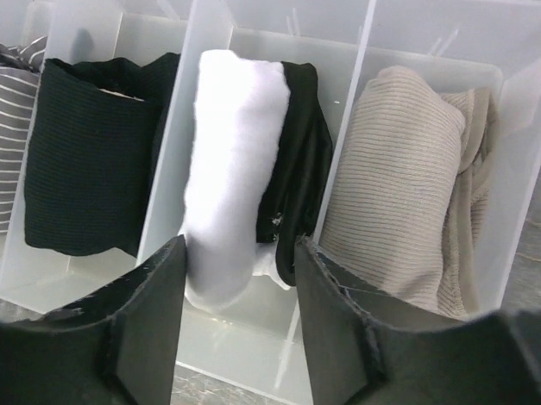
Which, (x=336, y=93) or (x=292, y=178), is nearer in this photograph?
(x=292, y=178)

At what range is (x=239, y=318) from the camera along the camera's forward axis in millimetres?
217

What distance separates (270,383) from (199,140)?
0.378 feet

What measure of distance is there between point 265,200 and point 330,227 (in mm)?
29

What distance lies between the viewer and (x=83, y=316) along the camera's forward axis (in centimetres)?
6.9

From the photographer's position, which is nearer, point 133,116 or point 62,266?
point 133,116

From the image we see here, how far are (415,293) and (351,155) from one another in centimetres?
5.9

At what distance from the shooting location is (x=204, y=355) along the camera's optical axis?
18.2 centimetres

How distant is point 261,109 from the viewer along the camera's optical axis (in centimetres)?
14.4

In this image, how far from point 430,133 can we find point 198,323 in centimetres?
15.6

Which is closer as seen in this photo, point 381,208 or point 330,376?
point 330,376

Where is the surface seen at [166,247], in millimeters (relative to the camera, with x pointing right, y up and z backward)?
(-36, -16, -126)

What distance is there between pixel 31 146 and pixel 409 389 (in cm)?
17.8

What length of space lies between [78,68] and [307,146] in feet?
0.38

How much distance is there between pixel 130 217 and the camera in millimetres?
177

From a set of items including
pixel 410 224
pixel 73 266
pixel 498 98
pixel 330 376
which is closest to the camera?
pixel 330 376

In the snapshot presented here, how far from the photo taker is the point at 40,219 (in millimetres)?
170

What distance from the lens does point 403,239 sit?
14.1 cm

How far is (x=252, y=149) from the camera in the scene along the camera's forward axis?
144 mm

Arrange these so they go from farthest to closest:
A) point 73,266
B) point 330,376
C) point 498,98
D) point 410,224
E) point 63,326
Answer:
point 73,266
point 498,98
point 410,224
point 330,376
point 63,326

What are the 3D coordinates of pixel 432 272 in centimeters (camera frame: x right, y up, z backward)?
(6.2, -2.7, -14.6)

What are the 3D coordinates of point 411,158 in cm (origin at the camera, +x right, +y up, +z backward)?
(5.2, 1.7, -14.3)

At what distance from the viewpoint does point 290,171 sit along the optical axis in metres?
0.16
